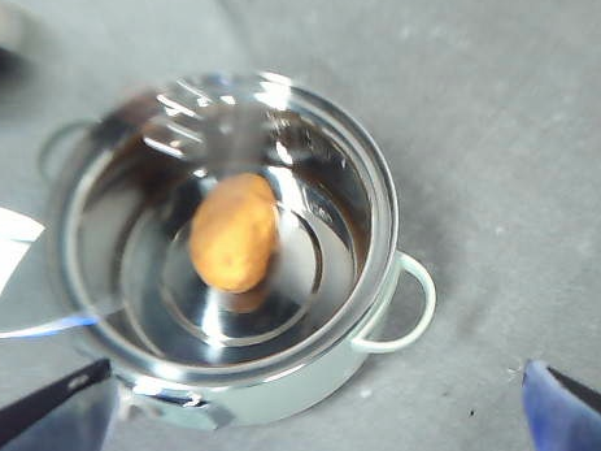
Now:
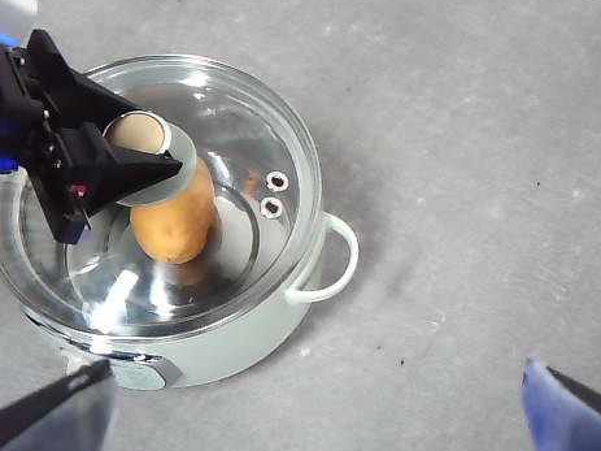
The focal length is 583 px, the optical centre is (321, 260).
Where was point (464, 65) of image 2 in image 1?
[556, 78]
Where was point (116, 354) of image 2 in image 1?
[167, 397]
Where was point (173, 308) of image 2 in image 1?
[227, 340]
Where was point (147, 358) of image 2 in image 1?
[201, 403]
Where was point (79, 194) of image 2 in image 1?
moved
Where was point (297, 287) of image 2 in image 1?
[366, 336]
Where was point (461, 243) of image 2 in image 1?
[544, 281]
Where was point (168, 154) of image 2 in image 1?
moved
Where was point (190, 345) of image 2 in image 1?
[247, 393]
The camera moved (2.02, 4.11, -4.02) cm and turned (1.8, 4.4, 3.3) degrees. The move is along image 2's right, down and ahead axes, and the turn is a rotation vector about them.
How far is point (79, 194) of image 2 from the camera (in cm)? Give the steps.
Same point in image 1: it moved, so can't triangulate
Depth by eye ≈ 33.7 cm
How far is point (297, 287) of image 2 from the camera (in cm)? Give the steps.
Same point in image 1: (366, 336)
Lens distortion: small
Corrected for the turn = (366, 336) rotated by (-1.8, -4.4, -3.3) degrees = (326, 353)
Parallax in y = 353 - 287 = 66 px
Pixels from centre = 353 - 260 = 93 px
Depth = (focal length · move down - pixels from centre · move ahead) / parallax = (583 · 4.11 - 93 · (-4.02)) / 66 = (2396.13 - (-373.86)) / 66 = 2769.99 / 66 = 42.0 cm
